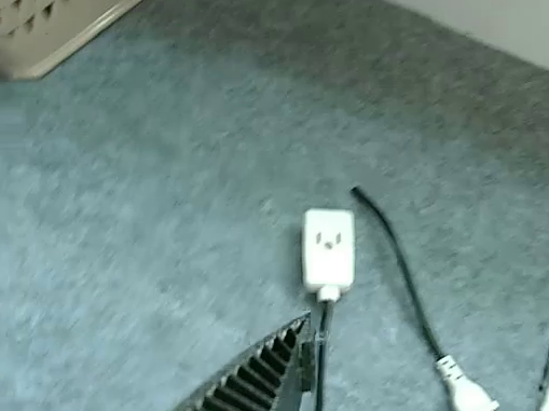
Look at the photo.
Can u tell how long the white outlet socket is
In meters, please.
around 0.053 m

Ignore everything else; how wide is the white outlet socket (meters)?
around 0.030 m

From the camera, how far is the loose two-prong plug (meters)?
around 0.269 m

How far does the white outlet socket lie from the point of view of this shot (meters)?
around 0.285 m

